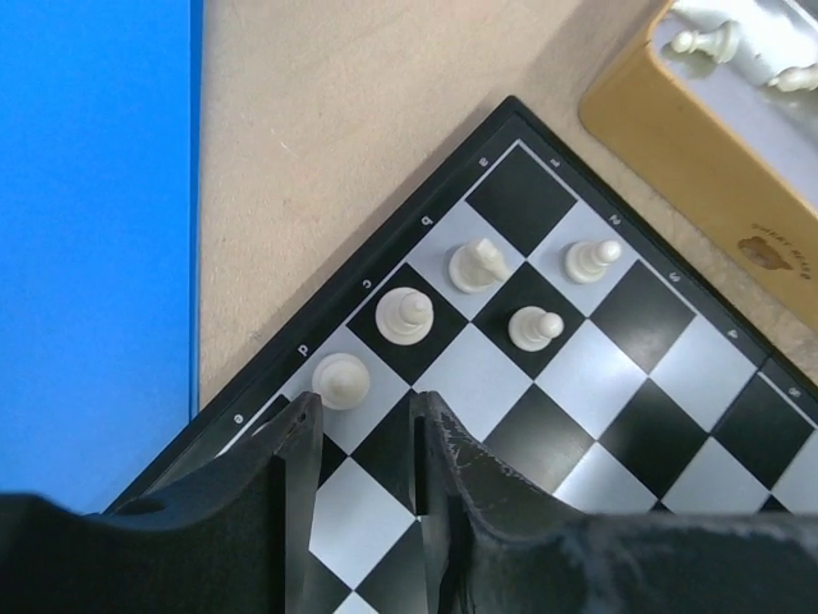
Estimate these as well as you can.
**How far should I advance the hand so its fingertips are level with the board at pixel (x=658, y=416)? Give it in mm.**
Around 26mm.

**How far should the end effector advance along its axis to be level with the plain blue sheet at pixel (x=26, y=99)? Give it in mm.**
Around 103mm.

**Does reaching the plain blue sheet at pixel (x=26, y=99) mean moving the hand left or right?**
Left.

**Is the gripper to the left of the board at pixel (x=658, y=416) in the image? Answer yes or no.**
Yes.

